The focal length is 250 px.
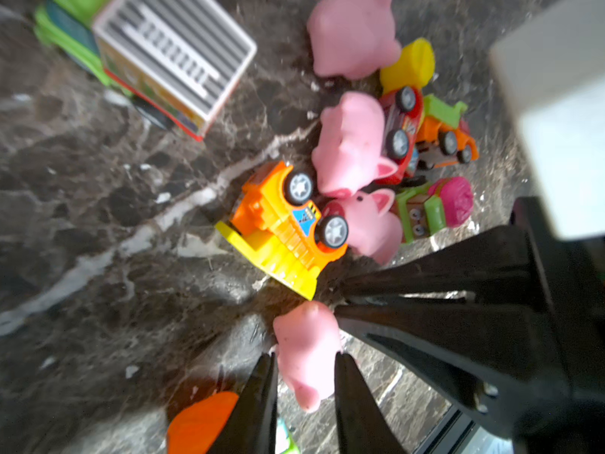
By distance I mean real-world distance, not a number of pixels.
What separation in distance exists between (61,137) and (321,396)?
132 millimetres

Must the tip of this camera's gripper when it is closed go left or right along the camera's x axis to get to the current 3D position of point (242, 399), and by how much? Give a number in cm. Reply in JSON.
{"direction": "left", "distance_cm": 1.8}

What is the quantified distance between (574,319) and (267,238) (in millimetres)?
97

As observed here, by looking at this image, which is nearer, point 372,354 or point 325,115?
point 325,115

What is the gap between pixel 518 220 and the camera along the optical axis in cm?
10.0

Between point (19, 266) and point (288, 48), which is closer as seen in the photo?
point (19, 266)

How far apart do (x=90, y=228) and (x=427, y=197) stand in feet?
0.49

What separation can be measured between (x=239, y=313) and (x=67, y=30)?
104 mm

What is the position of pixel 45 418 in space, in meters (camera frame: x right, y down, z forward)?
(-0.085, 0.059, 0.087)

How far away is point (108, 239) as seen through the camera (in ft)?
0.29

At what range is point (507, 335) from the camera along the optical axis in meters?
0.08

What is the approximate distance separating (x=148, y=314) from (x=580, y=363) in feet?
0.45

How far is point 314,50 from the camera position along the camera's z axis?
0.365ft

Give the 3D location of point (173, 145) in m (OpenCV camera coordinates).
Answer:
(-0.049, -0.029, 0.097)

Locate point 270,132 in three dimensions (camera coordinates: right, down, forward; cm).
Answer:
(-1.4, -4.1, 11.6)

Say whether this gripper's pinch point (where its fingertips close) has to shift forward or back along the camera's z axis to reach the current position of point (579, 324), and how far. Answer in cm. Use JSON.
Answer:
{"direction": "back", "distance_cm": 2.4}

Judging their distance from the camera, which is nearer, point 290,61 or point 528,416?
point 528,416

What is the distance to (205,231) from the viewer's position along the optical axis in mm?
106

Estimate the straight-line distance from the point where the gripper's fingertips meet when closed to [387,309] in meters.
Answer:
0.04

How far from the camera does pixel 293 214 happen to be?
9.5cm

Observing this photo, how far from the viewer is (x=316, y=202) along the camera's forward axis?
12.6cm

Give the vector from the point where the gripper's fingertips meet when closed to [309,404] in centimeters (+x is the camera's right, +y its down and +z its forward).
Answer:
(0.2, 2.4, 1.6)

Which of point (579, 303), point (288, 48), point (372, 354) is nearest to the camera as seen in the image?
point (579, 303)

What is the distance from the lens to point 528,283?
88mm

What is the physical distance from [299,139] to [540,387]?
12.0 centimetres

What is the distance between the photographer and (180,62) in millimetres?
63

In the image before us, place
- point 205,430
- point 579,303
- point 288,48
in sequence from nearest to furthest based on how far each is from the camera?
point 579,303, point 205,430, point 288,48
